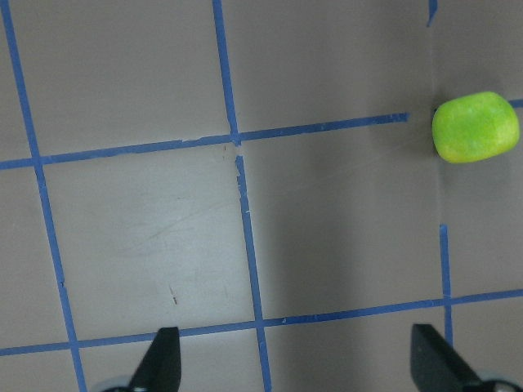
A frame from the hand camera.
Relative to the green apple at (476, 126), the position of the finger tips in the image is lower.
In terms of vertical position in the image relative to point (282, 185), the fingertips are further down.
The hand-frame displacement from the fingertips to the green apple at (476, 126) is 19.9 centimeters to the right, 10.3 centimeters up and 23.4 centimeters forward.
